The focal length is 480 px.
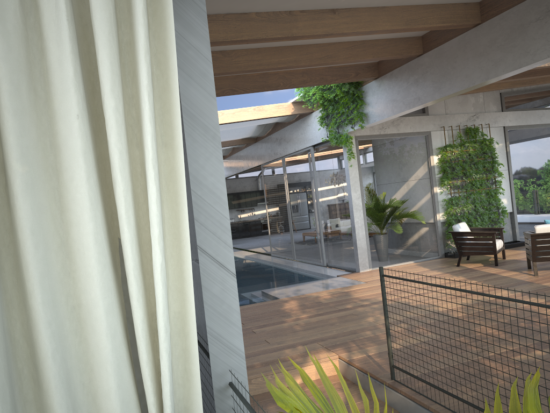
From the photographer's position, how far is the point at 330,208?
10.4m

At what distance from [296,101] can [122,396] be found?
30.2 feet

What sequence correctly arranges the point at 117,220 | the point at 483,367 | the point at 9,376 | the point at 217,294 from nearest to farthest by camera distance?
the point at 9,376, the point at 117,220, the point at 217,294, the point at 483,367

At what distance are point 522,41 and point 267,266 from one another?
8317 millimetres

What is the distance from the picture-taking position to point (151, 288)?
1.69 m

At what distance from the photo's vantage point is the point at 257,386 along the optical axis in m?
4.28

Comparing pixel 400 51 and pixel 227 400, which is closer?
pixel 227 400

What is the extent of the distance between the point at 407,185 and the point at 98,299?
889 centimetres

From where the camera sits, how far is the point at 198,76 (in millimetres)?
1820

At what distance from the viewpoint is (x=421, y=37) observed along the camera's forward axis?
22.5 feet

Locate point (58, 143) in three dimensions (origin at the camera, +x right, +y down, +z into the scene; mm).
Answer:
(-702, -205, 1543)

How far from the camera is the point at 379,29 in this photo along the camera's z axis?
5.32 metres

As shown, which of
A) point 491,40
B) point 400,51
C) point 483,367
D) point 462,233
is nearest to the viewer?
point 483,367

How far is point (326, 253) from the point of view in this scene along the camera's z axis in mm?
10790

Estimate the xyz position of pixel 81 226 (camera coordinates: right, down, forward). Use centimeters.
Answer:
(-62, 6, 152)

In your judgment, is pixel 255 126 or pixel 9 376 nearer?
pixel 9 376

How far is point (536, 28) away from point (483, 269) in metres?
4.35

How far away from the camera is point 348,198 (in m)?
9.38

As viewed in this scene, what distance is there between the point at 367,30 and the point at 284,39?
0.97 m

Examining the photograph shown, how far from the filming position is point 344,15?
5172 millimetres

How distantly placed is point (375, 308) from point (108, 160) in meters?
5.17

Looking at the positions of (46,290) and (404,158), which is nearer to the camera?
(46,290)

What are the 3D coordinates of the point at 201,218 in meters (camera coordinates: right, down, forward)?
(-0.28, 0.05, 1.81)
